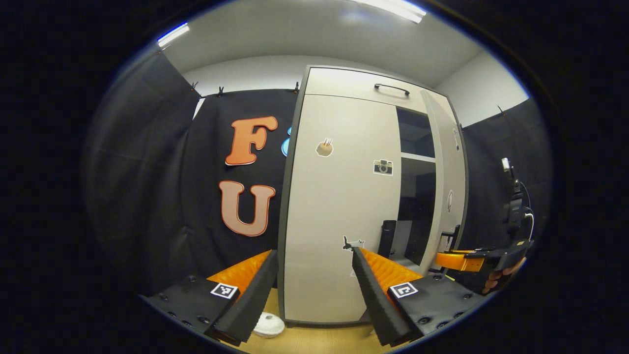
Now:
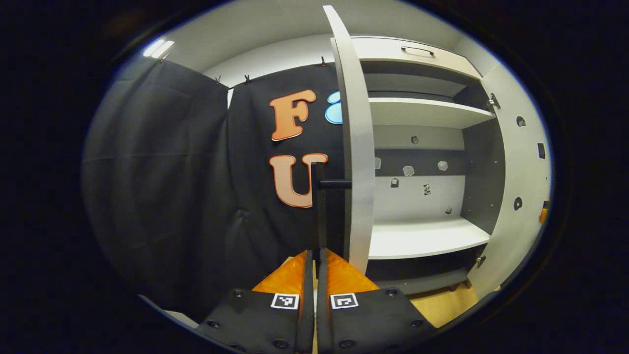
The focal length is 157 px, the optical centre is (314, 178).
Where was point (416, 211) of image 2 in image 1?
hidden
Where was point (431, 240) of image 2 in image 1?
hidden
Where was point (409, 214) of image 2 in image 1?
hidden
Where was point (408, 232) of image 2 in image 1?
hidden
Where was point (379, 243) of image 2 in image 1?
hidden
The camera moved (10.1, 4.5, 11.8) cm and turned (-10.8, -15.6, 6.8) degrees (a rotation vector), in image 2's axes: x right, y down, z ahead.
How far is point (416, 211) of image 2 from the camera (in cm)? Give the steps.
In image 1: hidden, so can't triangulate
Depth by eye ≈ 52.8 cm
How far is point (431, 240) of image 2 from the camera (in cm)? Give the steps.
In image 1: hidden, so can't triangulate
Depth by eye ≈ 37.1 cm
